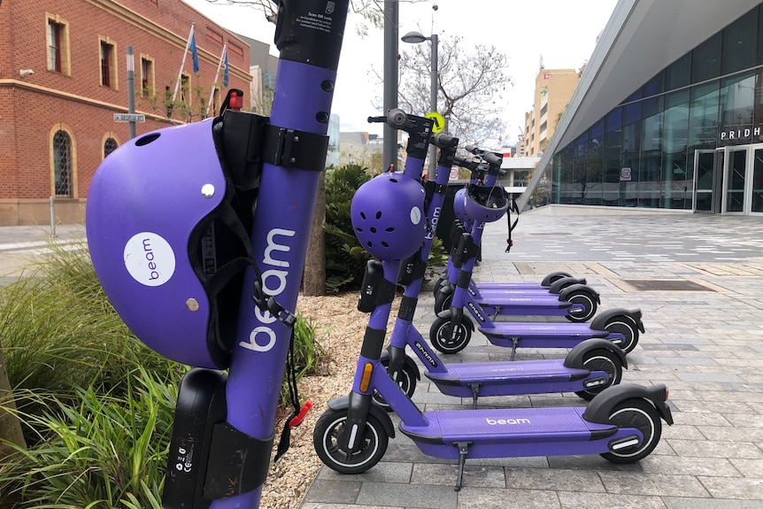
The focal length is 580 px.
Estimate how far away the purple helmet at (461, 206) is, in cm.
526.2
